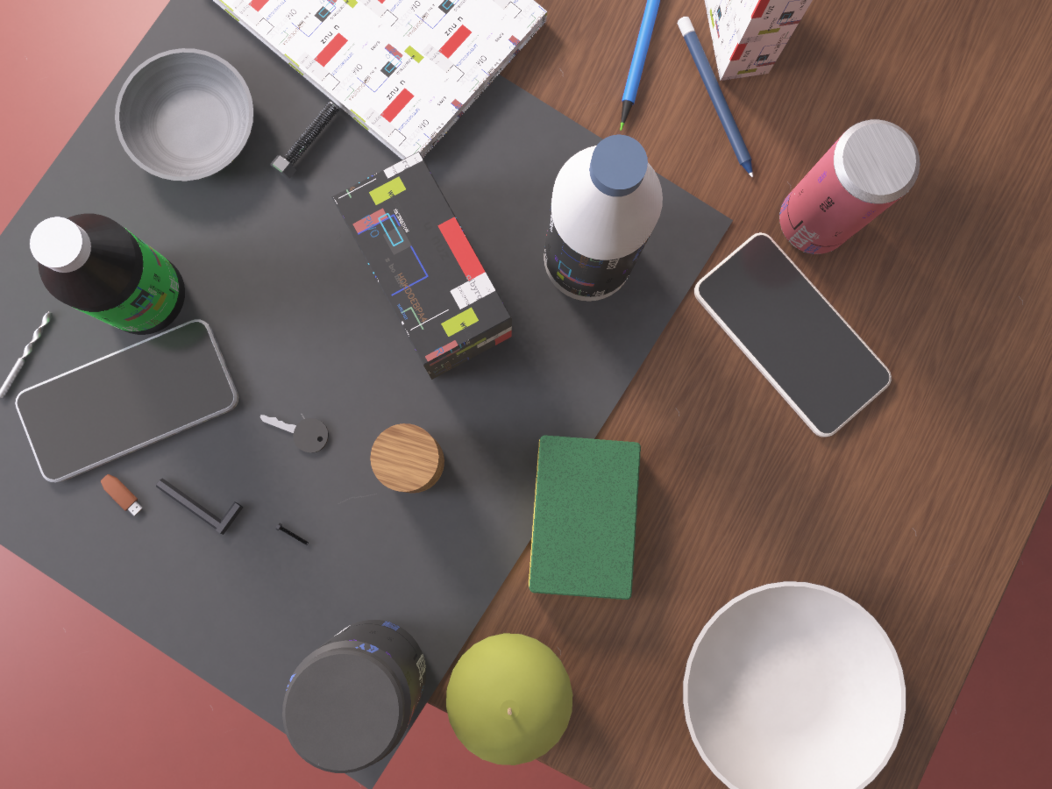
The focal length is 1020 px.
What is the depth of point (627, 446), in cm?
70.5
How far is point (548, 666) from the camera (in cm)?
65.7
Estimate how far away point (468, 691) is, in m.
0.65
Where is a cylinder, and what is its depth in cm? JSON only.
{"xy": [407, 458], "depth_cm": 66.8}
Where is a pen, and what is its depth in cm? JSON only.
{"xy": [715, 94], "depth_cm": 75.6}
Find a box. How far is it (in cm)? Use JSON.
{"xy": [425, 265], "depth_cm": 66.9}
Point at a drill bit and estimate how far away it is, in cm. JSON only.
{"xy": [22, 359], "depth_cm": 72.7}
